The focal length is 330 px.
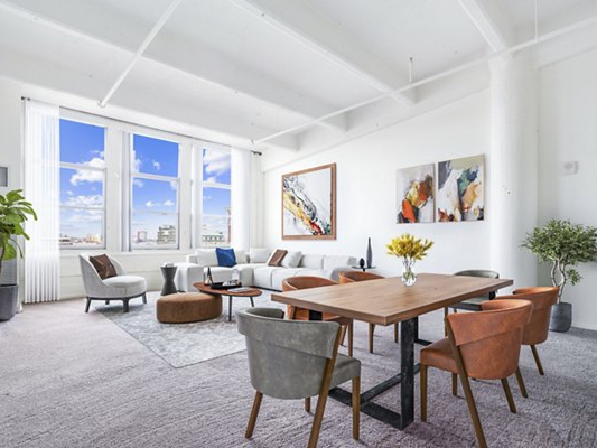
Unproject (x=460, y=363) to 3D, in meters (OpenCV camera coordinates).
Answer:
(0.89, 0.77, 1.86)

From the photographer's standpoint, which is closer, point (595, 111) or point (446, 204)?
point (595, 111)

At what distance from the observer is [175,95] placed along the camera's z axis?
596 centimetres

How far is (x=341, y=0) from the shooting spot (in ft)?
12.2

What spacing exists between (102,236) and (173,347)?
14.6 ft

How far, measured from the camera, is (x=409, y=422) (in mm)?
2043

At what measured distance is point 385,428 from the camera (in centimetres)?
201

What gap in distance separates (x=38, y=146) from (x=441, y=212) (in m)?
7.07

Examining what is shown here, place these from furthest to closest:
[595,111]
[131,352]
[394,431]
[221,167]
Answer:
[221,167], [595,111], [131,352], [394,431]

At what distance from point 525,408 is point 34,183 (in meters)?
7.26

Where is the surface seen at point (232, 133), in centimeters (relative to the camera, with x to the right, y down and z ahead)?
(-145, -196, 718)

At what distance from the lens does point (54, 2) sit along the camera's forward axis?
3.33 meters

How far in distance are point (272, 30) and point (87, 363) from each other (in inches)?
167

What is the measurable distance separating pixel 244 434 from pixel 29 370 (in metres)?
2.21

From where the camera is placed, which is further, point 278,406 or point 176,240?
point 176,240

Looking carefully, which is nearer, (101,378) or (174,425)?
(174,425)

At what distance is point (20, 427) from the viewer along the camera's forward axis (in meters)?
1.97

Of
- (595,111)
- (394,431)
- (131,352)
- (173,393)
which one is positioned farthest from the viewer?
(595,111)

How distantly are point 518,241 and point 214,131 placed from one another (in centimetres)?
567

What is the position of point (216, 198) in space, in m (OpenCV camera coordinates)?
(-2.14, -0.66, 8.60)

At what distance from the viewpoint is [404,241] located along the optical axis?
271 centimetres

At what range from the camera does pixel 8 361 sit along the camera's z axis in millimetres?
2998

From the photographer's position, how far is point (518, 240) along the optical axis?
4513 mm
